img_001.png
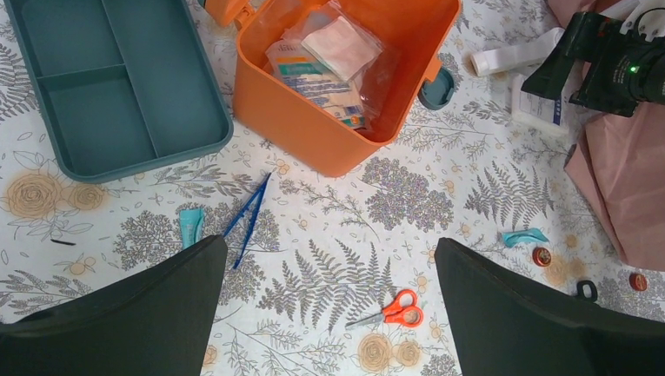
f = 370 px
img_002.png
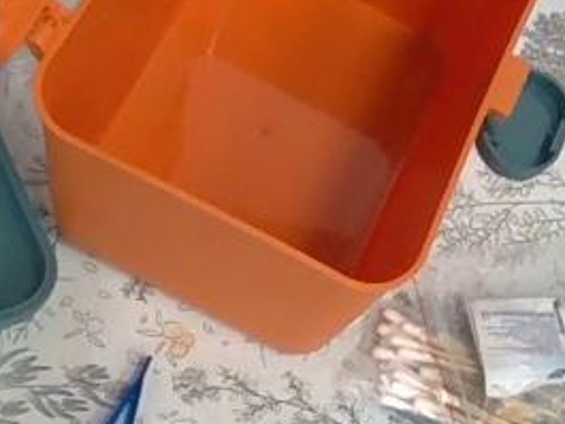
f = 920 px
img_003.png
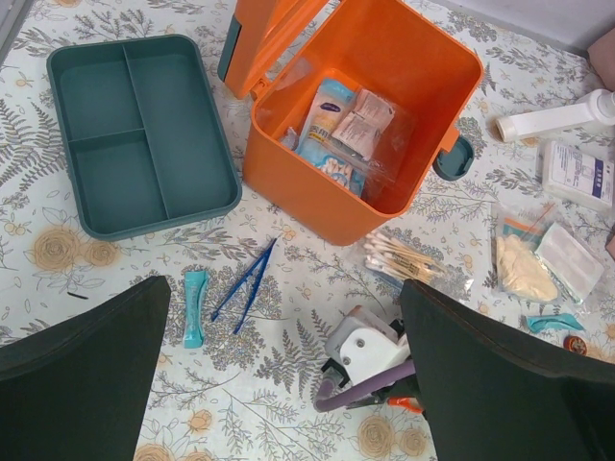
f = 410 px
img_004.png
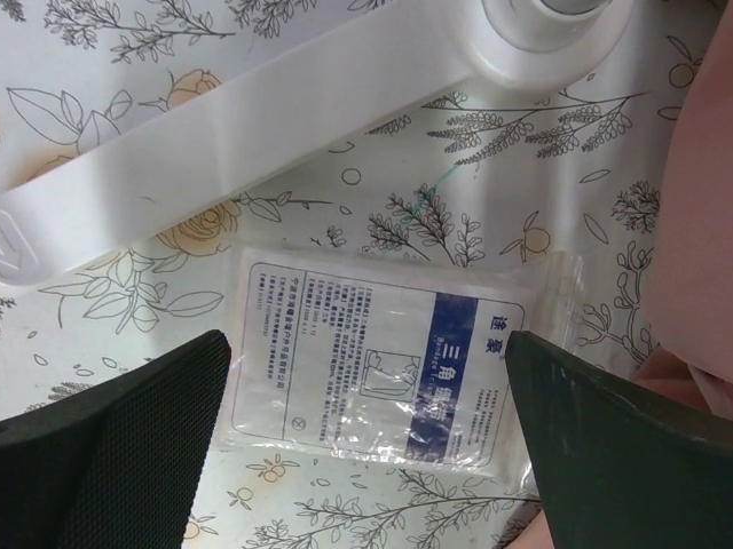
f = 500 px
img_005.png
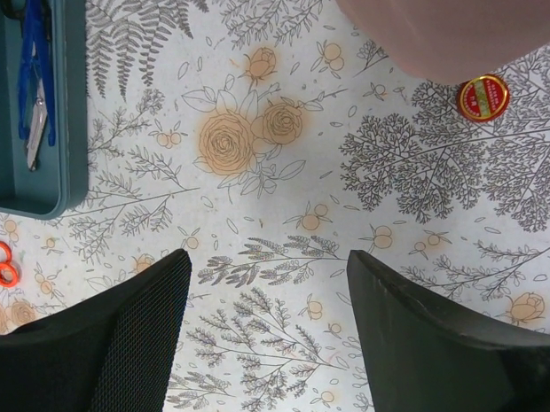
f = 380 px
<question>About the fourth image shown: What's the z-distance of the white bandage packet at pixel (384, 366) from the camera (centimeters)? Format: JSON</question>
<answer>{"value_cm": 15.6}</answer>
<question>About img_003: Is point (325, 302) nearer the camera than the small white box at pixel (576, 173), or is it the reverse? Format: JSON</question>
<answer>{"value": "point (325, 302)"}</answer>
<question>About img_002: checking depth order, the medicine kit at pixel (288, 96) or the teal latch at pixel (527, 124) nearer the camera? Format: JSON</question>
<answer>{"value": "teal latch"}</answer>
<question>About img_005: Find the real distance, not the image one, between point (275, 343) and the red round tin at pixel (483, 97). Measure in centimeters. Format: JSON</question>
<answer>{"value_cm": 20.8}</answer>
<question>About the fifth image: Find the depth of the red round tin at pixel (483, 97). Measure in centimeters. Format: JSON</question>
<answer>{"value_cm": 20.9}</answer>
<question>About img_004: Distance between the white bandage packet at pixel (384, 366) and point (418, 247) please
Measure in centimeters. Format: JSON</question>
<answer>{"value_cm": 4.5}</answer>
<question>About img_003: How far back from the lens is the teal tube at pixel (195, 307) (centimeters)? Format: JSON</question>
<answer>{"value_cm": 40.0}</answer>
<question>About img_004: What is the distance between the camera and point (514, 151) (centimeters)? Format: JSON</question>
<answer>{"value_cm": 17.0}</answer>
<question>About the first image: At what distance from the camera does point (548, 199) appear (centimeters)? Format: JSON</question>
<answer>{"value_cm": 53.1}</answer>
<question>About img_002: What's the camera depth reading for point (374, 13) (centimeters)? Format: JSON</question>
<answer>{"value_cm": 52.7}</answer>
